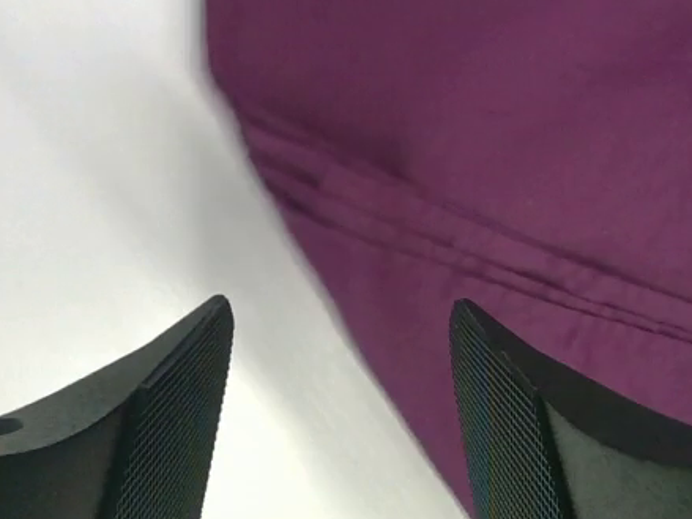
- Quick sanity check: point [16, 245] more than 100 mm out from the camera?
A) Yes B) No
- A
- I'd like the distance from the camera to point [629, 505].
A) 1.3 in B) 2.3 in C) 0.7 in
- B
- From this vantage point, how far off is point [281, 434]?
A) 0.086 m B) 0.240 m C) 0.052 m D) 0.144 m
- B
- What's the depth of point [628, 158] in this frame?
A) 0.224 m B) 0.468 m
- A
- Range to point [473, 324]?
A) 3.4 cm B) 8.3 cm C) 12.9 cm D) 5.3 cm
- C
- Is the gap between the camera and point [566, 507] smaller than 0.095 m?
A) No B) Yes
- B
